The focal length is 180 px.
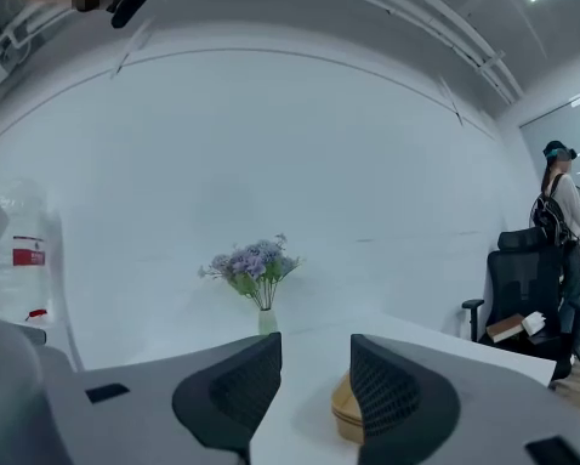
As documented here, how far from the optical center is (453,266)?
802 mm

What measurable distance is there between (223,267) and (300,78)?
996 mm

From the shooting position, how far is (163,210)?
1.982ft

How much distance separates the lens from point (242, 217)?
0.65m

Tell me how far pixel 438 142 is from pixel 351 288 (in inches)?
46.41

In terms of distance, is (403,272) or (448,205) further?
(448,205)

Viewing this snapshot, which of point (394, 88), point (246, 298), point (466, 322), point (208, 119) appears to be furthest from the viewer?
point (394, 88)

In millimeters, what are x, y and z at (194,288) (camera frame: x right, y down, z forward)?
(-327, 185, 581)

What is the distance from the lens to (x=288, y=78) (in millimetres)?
806

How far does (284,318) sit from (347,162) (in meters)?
0.70

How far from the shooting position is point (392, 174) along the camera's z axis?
31.92 inches

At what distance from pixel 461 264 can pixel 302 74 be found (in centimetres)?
142.6

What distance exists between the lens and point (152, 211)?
59.6 centimetres

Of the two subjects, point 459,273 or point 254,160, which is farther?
point 459,273

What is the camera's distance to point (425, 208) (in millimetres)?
821

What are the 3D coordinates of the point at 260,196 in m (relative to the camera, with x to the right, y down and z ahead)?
(-0.110, -0.134, 0.674)

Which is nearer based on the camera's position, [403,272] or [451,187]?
[403,272]

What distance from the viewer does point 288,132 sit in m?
0.74

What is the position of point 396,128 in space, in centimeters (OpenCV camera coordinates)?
(59.6, -61.7, 88.3)

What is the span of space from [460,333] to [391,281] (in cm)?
70.7

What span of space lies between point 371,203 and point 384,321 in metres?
0.49

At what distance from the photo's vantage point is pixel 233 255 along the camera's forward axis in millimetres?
483

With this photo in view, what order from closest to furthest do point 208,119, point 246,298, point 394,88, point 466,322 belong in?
point 246,298 < point 208,119 < point 466,322 < point 394,88
